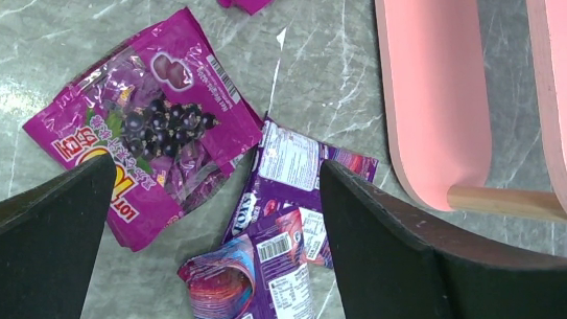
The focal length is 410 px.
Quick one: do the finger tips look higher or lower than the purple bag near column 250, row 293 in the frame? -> higher
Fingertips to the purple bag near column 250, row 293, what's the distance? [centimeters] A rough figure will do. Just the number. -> 27
